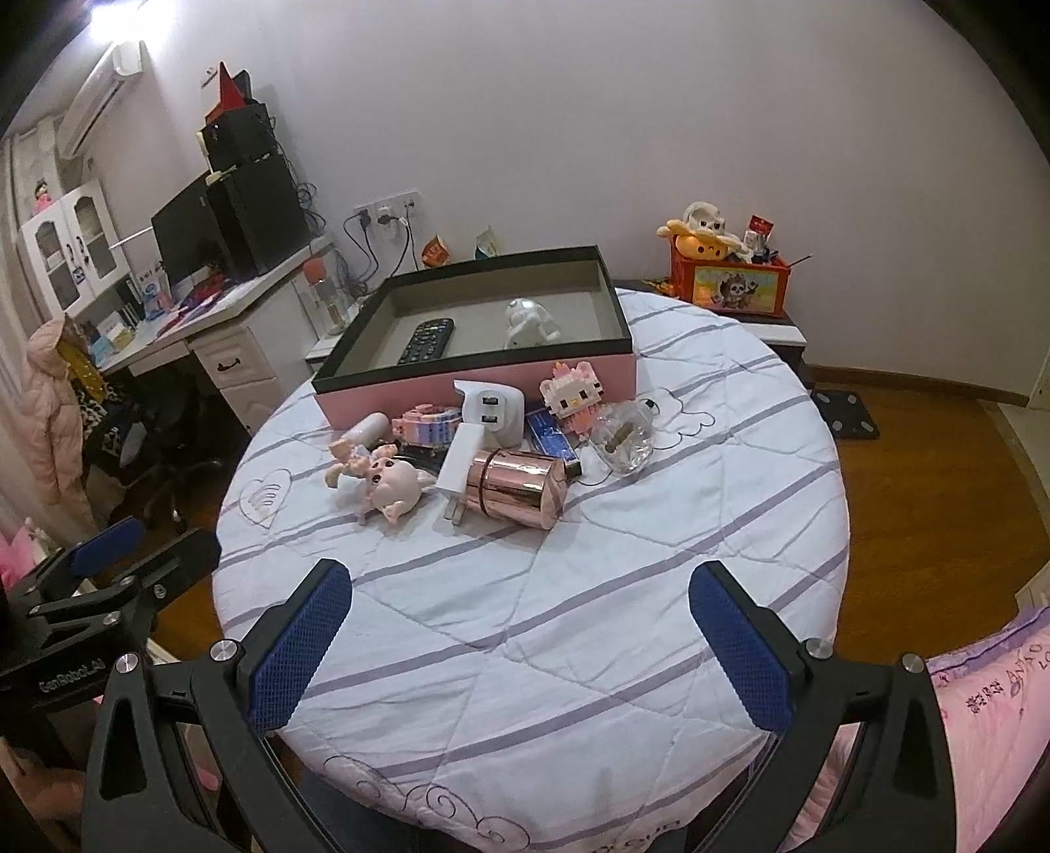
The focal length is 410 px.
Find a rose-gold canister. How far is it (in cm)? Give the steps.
Position in the image: (523, 487)
Edge pixels: (509, 519), (523, 451)
Size in pixels = sqrt((523 - 509)^2 + (519 - 451)^2) = 69 px
Real size ≈ 4.3 cm
Depth = focal length * real size / size in pixels = 410 * 4.3 / 69 = 25.6 cm
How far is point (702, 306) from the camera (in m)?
0.987
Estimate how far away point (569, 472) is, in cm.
27.6
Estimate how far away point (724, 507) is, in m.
0.237
